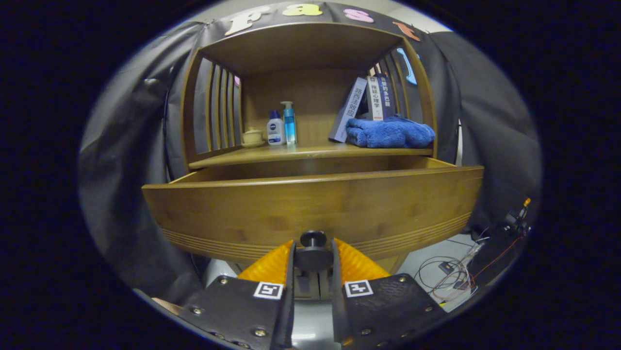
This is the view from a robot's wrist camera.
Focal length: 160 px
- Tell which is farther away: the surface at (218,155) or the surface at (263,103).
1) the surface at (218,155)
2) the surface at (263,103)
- 2)
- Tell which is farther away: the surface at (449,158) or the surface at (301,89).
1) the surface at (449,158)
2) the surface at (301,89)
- 1)
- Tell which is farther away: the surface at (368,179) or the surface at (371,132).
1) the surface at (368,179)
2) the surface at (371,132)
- 2)
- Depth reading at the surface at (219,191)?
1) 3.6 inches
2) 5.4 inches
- 2)
